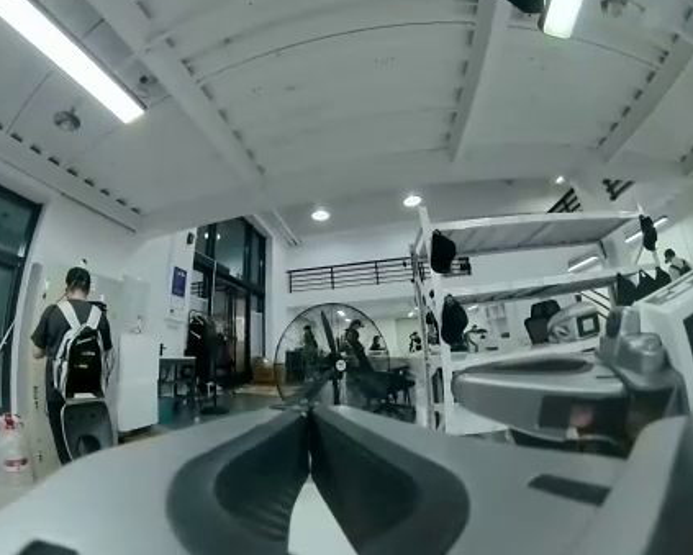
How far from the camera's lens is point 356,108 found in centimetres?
179.3

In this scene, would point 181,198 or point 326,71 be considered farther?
point 181,198

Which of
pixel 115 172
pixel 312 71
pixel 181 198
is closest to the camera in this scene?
pixel 312 71

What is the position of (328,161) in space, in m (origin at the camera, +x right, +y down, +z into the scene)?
(-0.158, -1.165, 2.351)

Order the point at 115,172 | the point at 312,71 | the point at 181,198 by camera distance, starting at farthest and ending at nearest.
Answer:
1. the point at 181,198
2. the point at 115,172
3. the point at 312,71

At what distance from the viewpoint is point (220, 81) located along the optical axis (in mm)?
1322

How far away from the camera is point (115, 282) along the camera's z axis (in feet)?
6.411

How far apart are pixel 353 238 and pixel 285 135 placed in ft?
18.441

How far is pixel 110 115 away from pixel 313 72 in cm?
165.0

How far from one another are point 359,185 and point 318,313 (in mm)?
1486

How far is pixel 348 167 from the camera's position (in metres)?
2.410

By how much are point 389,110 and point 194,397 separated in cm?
419.6

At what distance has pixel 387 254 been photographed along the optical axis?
287.06 inches

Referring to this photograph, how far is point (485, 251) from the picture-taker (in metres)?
2.054

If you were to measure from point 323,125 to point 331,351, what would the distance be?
1.802 m

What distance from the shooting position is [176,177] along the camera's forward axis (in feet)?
7.020

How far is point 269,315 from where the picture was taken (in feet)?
21.837

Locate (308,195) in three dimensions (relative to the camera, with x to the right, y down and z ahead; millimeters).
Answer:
(-372, -846, 2454)

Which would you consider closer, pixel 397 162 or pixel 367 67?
pixel 367 67

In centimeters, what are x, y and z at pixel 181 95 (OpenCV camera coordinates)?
(-101.7, -120.6, 117.3)

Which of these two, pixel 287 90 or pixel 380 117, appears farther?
pixel 380 117

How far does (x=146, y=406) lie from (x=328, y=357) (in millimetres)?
2222

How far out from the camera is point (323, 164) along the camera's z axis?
2.391m
